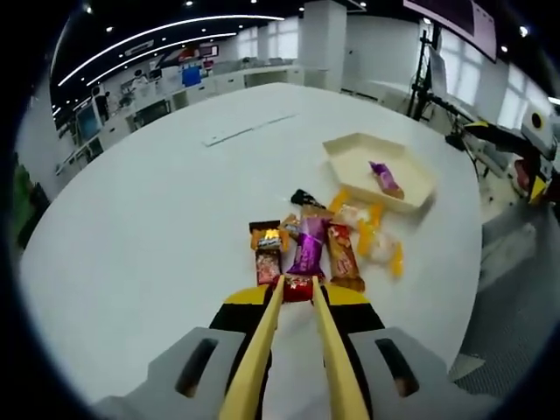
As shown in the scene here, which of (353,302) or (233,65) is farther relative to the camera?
(233,65)

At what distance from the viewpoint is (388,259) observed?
18.3 centimetres

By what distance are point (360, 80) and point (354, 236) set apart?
16.085ft

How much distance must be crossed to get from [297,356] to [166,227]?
23.8cm

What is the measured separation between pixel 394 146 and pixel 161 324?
49.0cm

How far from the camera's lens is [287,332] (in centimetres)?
14.4

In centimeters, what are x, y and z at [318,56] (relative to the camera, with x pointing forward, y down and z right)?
(311.3, -338.8, 55.3)

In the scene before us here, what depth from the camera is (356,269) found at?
7.01 inches

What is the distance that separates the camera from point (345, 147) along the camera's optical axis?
34.9 cm

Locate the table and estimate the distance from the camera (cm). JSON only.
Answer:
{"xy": [157, 192], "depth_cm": 27.8}

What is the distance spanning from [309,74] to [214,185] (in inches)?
174.70

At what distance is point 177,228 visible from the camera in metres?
0.224

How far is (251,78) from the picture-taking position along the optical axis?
2.842m

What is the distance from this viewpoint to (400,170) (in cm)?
32.0

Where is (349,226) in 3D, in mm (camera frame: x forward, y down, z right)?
(223, 24, 69)

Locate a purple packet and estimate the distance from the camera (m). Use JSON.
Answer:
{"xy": [308, 248], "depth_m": 0.183}

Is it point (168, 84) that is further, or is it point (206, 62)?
point (206, 62)

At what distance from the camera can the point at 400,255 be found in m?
0.184

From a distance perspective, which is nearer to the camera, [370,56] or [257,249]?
[257,249]

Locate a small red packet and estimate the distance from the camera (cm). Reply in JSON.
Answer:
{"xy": [298, 288], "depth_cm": 12.2}
